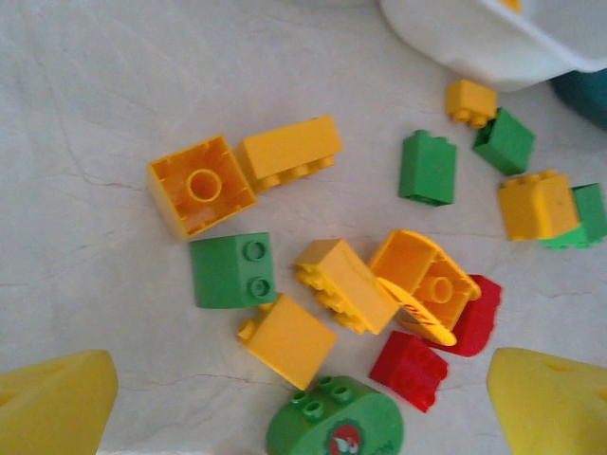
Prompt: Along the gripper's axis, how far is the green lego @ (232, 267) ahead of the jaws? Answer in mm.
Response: 69

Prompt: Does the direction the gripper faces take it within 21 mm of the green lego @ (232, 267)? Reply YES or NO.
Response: NO

